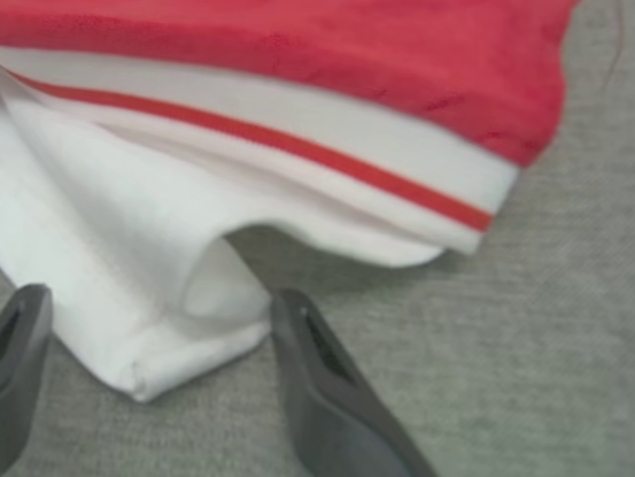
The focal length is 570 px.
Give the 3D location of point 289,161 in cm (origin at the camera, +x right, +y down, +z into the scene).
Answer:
(-0.5, -1.4, 10.7)

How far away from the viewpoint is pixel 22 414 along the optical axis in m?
0.075

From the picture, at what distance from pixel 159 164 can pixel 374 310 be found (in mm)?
48

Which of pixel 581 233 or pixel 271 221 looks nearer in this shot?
pixel 271 221

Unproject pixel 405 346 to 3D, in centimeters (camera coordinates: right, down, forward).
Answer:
(1.5, 1.9, 10.3)

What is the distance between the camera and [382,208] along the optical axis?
0.345 ft

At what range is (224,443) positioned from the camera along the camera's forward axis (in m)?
0.090

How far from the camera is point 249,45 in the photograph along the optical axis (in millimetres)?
107

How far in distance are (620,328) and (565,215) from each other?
0.024 meters

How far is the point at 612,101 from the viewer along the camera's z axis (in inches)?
5.53

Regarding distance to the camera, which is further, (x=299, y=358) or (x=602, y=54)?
(x=602, y=54)

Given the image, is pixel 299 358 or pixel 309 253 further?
pixel 309 253

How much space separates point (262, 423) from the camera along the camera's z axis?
0.092m

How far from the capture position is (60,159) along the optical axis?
4.32 inches

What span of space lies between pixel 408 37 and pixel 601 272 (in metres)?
0.054

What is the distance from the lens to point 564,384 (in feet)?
0.332

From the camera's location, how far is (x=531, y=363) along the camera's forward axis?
0.103 metres

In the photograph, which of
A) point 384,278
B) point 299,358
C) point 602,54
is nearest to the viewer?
point 299,358

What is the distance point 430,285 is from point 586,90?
64 millimetres

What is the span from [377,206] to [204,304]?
0.035 m

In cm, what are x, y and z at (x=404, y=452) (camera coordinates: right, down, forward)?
(1.1, 2.7, 7.5)

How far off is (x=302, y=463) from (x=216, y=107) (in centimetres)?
6.7

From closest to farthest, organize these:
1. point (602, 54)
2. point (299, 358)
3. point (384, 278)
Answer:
point (299, 358)
point (384, 278)
point (602, 54)
